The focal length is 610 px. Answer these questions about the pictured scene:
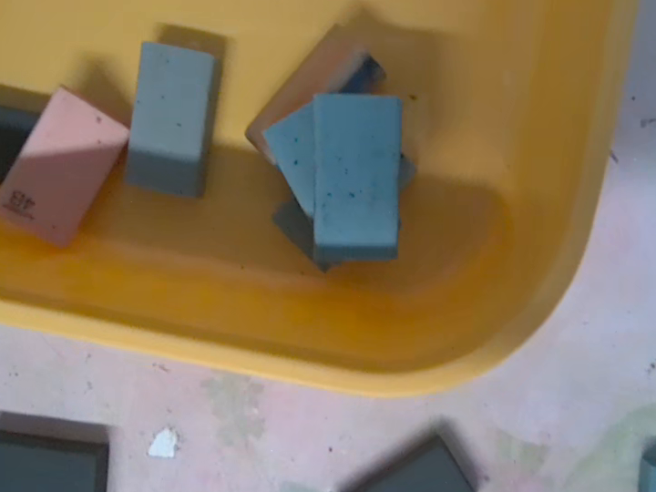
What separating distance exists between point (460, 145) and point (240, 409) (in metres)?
0.116

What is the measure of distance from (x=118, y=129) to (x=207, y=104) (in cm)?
3.0

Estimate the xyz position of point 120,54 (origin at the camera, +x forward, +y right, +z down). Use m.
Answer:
(0.217, -0.071, -0.061)

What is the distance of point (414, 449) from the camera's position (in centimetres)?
21.3

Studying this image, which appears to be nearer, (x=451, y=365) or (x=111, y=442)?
(x=451, y=365)

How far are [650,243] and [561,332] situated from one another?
41 millimetres

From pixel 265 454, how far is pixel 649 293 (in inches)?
5.63

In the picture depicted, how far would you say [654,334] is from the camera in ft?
0.668

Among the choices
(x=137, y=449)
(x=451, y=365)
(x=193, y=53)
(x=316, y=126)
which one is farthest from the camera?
(x=137, y=449)

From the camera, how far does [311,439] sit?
218mm

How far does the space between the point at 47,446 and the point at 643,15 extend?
0.807 feet

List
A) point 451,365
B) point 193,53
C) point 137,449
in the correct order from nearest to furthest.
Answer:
1. point 451,365
2. point 193,53
3. point 137,449

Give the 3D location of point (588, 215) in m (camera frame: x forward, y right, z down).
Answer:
(0.143, 0.062, -0.007)

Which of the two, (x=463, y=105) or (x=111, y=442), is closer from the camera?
(x=463, y=105)

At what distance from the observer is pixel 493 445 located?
21.1cm

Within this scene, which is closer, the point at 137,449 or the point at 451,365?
the point at 451,365

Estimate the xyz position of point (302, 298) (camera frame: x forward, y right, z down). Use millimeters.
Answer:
(208, -8, 17)

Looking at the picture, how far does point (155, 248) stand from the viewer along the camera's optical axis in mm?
218

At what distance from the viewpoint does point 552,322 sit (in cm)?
20.7

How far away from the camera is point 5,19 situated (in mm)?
221

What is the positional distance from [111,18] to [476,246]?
145mm

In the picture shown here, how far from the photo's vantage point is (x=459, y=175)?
0.206m

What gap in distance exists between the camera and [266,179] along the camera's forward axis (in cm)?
21.3
